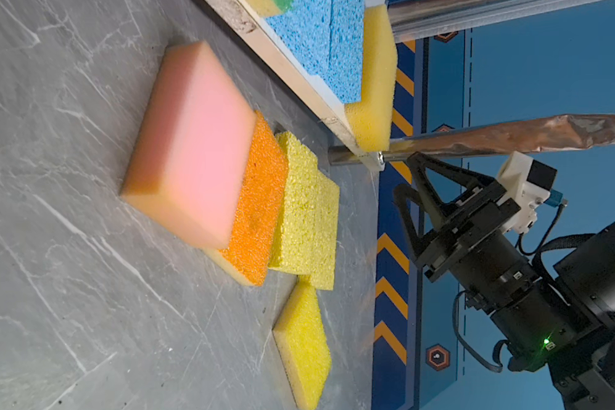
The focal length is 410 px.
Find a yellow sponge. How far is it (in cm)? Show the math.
Position in the image: (301, 338)
Endpoints: (291, 295), (316, 407)
Apparent size = √((316 − 291)² + (407 − 295)²) = 115 px
Physical size ≈ 12.8 cm
Depth = focal length × physical size / apparent size = 410 × 12.8 / 115 = 45.6 cm
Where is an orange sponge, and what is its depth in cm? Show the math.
Position in the image: (243, 258)
Endpoints: (231, 275), (279, 147)
Apparent size = √((279 − 231)² + (275 − 147)²) = 137 px
Physical size ≈ 11.5 cm
Depth = focal length × physical size / apparent size = 410 × 11.5 / 137 = 34.4 cm
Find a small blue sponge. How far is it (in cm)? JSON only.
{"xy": [301, 27], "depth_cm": 25.1}
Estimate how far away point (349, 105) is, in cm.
36.3
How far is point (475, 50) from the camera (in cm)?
77.8
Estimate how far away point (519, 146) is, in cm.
43.4
